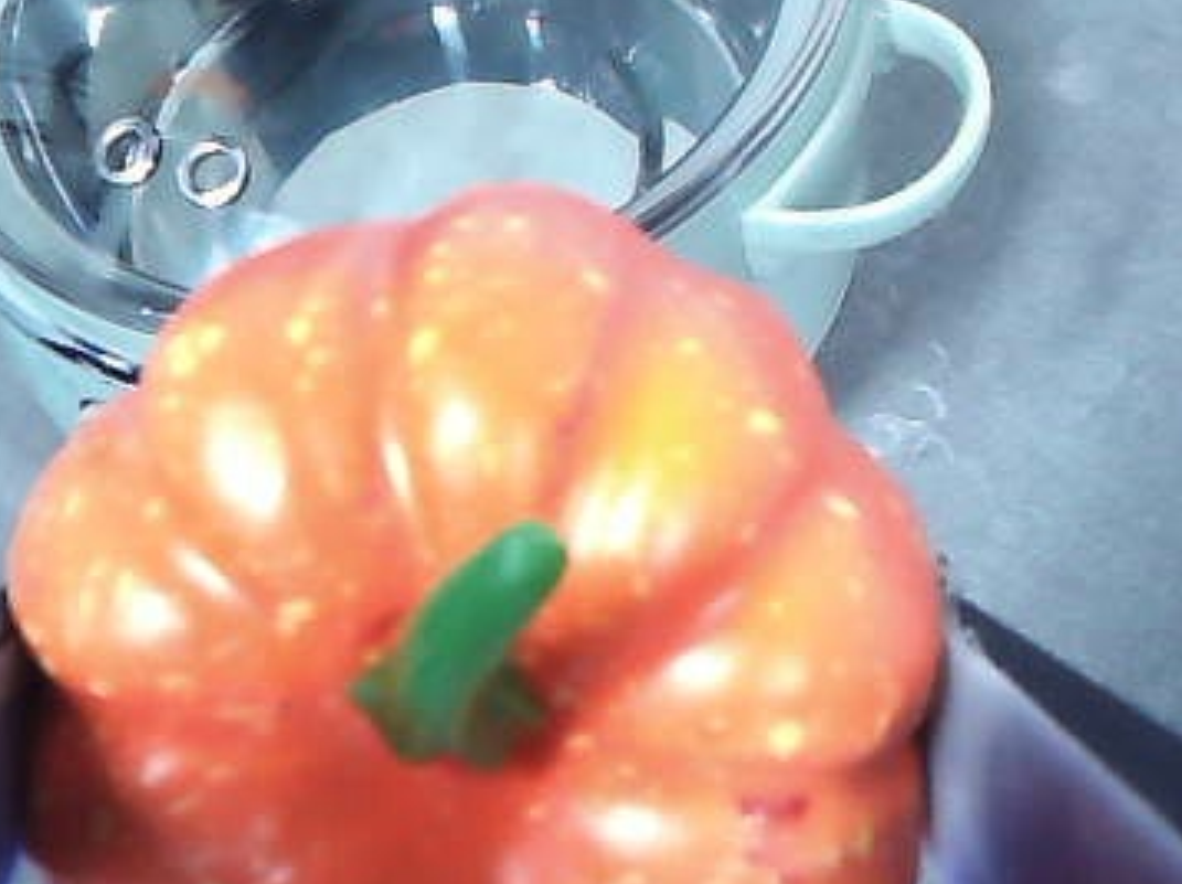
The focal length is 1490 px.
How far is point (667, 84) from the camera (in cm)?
47.9
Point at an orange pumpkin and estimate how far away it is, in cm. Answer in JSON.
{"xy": [643, 832], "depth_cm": 8.8}
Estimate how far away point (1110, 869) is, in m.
0.083
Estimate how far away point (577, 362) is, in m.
0.103
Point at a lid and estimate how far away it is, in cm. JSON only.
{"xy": [600, 21], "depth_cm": 48.8}
